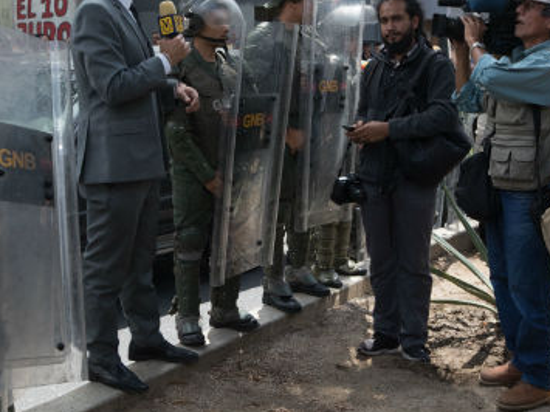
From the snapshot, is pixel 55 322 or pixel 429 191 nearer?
pixel 55 322

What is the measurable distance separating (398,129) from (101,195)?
4.79 ft

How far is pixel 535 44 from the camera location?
3.63 m

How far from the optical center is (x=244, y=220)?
4473 mm

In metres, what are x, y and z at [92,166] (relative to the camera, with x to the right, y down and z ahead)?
(-0.79, -0.17, 3.64)

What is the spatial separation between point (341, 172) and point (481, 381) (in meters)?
1.59

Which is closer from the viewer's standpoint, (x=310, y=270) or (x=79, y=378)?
(x=79, y=378)

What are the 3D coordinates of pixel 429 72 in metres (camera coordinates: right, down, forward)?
(0.76, -0.66, 4.18)

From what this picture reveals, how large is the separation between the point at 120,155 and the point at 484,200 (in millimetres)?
1605

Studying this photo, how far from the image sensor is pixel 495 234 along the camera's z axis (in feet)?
12.8

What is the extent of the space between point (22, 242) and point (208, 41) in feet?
5.72

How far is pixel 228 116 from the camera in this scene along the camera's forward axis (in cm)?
427

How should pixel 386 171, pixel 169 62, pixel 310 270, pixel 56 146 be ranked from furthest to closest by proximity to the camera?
pixel 310 270, pixel 386 171, pixel 169 62, pixel 56 146

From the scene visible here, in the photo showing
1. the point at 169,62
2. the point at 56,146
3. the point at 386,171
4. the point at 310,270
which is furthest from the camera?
the point at 310,270

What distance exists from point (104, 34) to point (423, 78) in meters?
1.59

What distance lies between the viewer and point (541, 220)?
340 centimetres

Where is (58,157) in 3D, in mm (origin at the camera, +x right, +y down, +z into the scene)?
(-787, -177, 3065)

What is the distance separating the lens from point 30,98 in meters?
2.98

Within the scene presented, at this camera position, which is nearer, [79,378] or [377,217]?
[79,378]

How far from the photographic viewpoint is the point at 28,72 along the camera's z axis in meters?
2.98

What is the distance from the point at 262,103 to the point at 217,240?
754mm

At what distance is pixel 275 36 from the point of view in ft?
14.5

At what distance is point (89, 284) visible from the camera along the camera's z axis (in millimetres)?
3749
